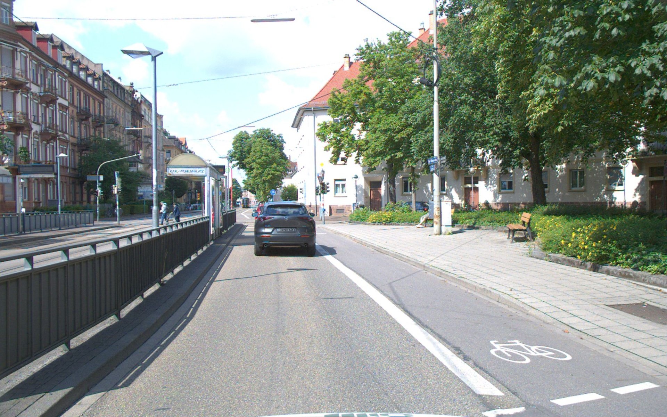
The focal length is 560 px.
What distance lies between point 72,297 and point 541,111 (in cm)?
1339

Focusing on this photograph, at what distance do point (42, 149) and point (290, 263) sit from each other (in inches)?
2027

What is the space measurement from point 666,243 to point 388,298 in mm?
6031

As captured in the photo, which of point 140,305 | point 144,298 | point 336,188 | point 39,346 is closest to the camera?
point 39,346

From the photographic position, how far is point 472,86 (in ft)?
82.9

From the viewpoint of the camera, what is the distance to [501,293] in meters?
9.07

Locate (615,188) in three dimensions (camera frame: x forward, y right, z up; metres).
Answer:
(40.96, 20.19, 1.12)

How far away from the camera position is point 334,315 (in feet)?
25.6

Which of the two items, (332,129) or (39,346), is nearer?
(39,346)

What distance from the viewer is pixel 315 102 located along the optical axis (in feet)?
184

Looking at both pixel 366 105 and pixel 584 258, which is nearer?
pixel 584 258

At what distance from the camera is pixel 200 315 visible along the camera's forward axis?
7.63m

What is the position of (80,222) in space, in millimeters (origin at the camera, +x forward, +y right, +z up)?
(35680, -16474, -1085)

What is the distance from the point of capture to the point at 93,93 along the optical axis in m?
73.6

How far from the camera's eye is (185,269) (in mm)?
11967

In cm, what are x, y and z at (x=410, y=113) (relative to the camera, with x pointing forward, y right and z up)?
(3078, 390, 481)

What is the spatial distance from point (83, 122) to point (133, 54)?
65.6 meters

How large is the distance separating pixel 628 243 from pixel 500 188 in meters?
38.6

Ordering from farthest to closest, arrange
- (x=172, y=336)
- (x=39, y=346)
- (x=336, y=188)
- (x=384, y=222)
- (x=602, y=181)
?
1. (x=336, y=188)
2. (x=602, y=181)
3. (x=384, y=222)
4. (x=172, y=336)
5. (x=39, y=346)

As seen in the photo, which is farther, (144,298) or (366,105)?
(366,105)

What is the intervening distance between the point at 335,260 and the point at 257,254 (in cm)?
242

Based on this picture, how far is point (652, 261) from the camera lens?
31.9 ft

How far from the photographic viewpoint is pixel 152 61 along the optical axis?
9867 mm
